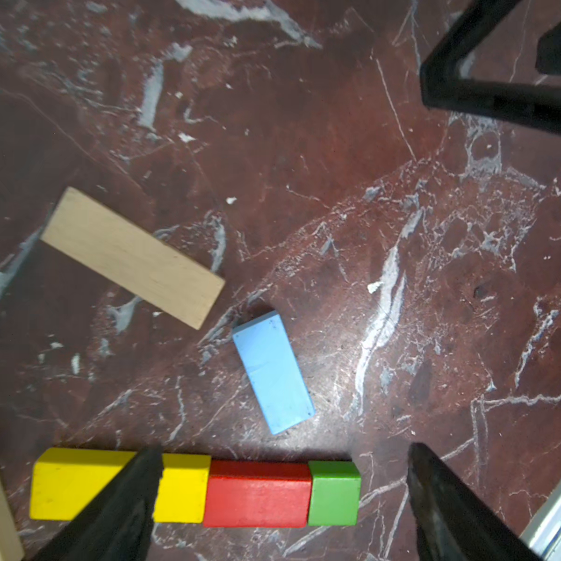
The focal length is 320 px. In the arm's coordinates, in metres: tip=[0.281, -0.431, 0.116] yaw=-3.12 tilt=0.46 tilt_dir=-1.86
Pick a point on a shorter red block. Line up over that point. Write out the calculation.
Shorter red block: pixel (257, 493)
Where the gripper would land: (261, 369)
Offset right in the image ≈ -0.003 m
Offset up in the image ≈ -0.069 m
Image right, in the arm's axes = (cos(yaw), sin(yaw)) = (cos(-3.12), sin(-3.12)) = (-1.000, -0.022)
Image up, in the arm's axes = (-sin(yaw), cos(yaw)) = (0.022, -1.000)
Move = offset right * image right + offset up * image up = -0.003 * (-1.000, -0.022) + (-0.069) * (0.022, -1.000) = (0.001, 0.069) m
Goal = tip + move = (0.281, -0.431) + (0.001, 0.069) = (0.282, -0.362) m
Distance to move = sqrt(0.001^2 + 0.069^2) = 0.069 m
Lined up before moving (within 0.02 m)? 0.069 >= 0.02, so no
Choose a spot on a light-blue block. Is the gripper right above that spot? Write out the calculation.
Light-blue block: pixel (260, 337)
Where the gripper would land: (261, 369)
Offset right in the image ≈ -0.001 m
Offset up in the image ≈ 0.017 m
Image right, in the arm's axes = (cos(yaw), sin(yaw)) = (cos(-3.12), sin(-3.12)) = (-1.000, -0.022)
Image up, in the arm's axes = (-sin(yaw), cos(yaw)) = (0.022, -1.000)
Move = offset right * image right + offset up * image up = -0.001 * (-1.000, -0.022) + 0.017 * (0.022, -1.000) = (0.001, -0.017) m
Goal = tip + move = (0.281, -0.431) + (0.001, -0.017) = (0.282, -0.448) m
Distance to move = sqrt(0.001^2 + (-0.017)^2) = 0.017 m
Lined up (within 0.02 m)? 0.017 < 0.02, so yes
